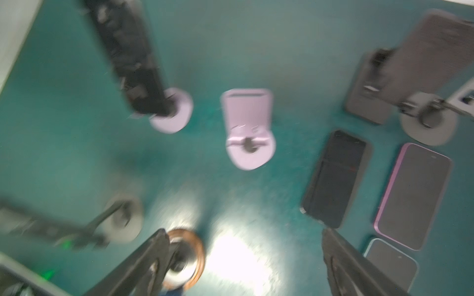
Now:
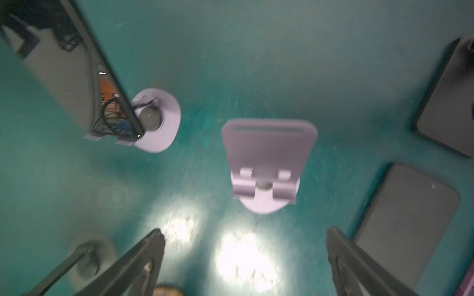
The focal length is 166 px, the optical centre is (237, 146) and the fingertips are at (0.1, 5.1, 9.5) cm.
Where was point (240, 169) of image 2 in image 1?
[233, 129]
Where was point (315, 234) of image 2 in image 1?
[286, 180]
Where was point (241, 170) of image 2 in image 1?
[234, 129]
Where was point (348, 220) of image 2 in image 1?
[308, 170]
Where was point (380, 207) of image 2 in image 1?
[326, 158]
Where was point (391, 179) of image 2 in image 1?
[333, 141]
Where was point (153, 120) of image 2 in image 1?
[173, 108]
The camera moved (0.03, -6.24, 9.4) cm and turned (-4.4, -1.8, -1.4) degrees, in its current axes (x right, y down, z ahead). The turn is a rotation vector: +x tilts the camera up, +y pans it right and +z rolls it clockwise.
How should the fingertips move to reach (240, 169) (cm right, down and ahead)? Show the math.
Same point in image 1: (233, 129)
Lens distortion: small
With the camera's turn undone = (233, 129) rotated by (4.4, 1.8, 1.4) degrees = (239, 116)
Disparity in y = 116 - 169 = -53 px
Pixels from centre = 116 - 146 = -30 px
Depth = (focal length * move down - pixels from centre * move ahead) / disparity = (166 * (-6.24) - (-30) * 9.4) / (-53) = (-1035.84 - (-282)) / (-53) = -753.84 / (-53) = 14.2 cm
Right of the camera ~ 0.3 cm
Down from the camera ~ 1.8 cm
From the fingertips = (right, down, depth) - fingertips = (0.3, 1.8, 14.2) - (0.1, 5.1, 9.5) = (0.2, -3.3, 4.7) cm
Between the fingers? no
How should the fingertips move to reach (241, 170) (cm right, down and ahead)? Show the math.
Same point in image 1: (234, 129)
Lens distortion: small
With the camera's turn undone = (234, 129) rotated by (4.4, 1.8, 1.4) degrees = (240, 116)
Disparity in y = 116 - 170 = -54 px
Pixels from centre = 116 - 146 = -30 px
Depth = (focal length * move down - pixels from centre * move ahead) / disparity = (166 * (-6.24) - (-30) * 9.4) / (-54) = (-1035.84 - (-282)) / (-54) = -753.84 / (-54) = 14.0 cm
Right of the camera = (x - centre x) * depth / focal length = (241 - 237) * 14.0 / 166 = 0.3 cm
Down from the camera = (y - centre y) * depth / focal length = (170 - 146) * 14.0 / 166 = 2.0 cm
From the fingertips = (right, down, depth) - fingertips = (0.3, 2.0, 14.0) - (0.1, 5.1, 9.5) = (0.2, -3.1, 4.5) cm
Between the fingers? no
